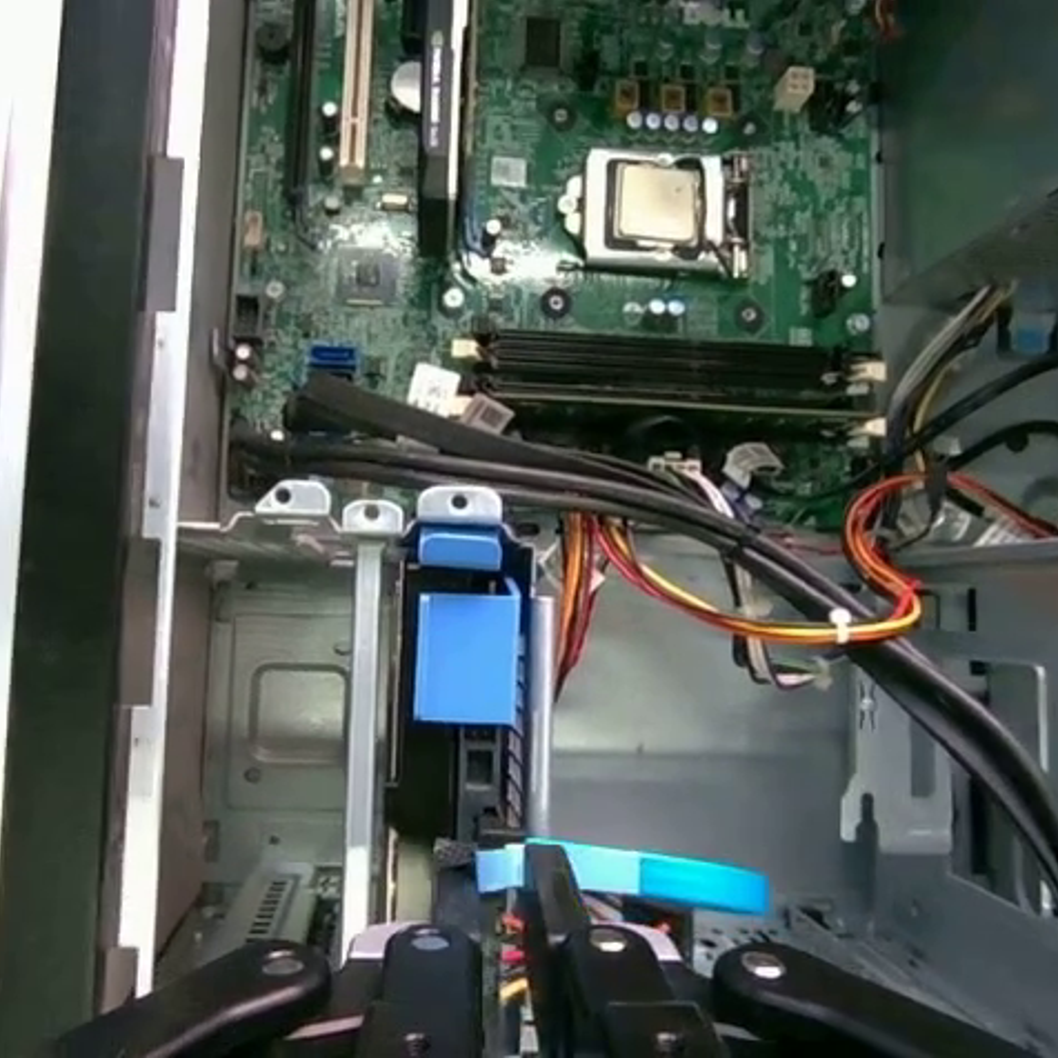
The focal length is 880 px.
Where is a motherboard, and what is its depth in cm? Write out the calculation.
Pixel: (570, 214)
Edges: (238, 243), (874, 243)
Span in pixels = 874 - 238 = 636 px
True span ≈ 24.6 cm
Distance = focal length * true span / span in pixels = 880 * 24.6 / 636 = 34.0 cm
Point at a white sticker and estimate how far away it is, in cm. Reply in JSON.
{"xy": [432, 385], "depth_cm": 26.1}
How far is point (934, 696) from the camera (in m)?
0.240
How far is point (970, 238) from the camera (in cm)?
29.7
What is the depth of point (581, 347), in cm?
32.2
